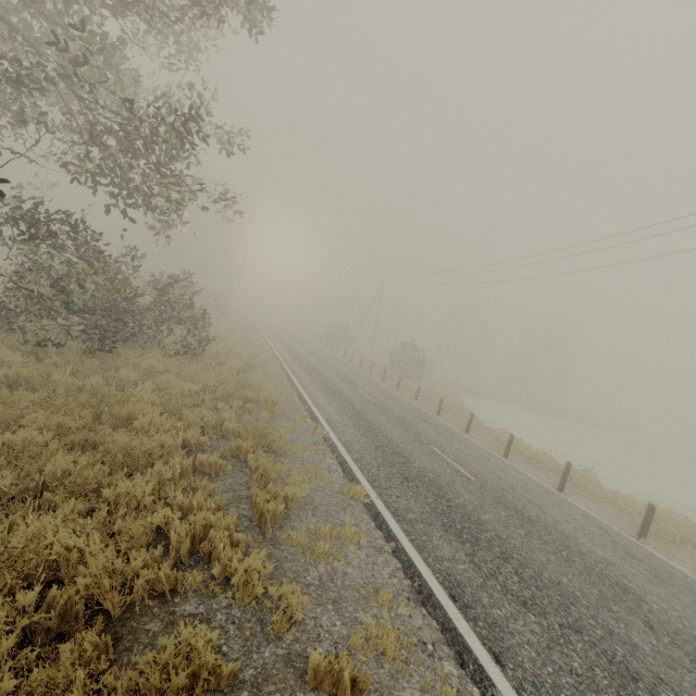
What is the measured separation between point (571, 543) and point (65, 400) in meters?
11.1

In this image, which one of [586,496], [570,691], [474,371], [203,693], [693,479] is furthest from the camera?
[474,371]

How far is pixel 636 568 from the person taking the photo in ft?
23.6

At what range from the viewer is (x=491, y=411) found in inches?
1210

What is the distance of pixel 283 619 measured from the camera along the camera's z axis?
149 inches

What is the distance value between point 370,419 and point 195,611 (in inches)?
380

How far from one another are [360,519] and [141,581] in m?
3.79

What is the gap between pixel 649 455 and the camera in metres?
33.2

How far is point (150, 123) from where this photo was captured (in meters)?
7.52

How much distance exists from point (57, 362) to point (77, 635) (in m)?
9.21

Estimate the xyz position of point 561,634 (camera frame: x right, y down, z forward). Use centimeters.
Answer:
(286, 384, 466)

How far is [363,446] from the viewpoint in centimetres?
1000

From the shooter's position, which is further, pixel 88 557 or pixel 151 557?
pixel 151 557

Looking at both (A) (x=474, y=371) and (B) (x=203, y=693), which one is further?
(A) (x=474, y=371)

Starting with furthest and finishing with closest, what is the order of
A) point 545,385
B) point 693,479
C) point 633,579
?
point 545,385, point 693,479, point 633,579

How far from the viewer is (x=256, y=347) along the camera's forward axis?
25.3 meters

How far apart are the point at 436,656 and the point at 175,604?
303 centimetres

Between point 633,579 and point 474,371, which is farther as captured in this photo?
point 474,371

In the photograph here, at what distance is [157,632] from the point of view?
3482mm

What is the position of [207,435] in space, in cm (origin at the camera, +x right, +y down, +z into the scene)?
(-327, 203, 809)

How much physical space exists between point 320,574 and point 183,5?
36.5ft

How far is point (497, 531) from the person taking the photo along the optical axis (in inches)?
276
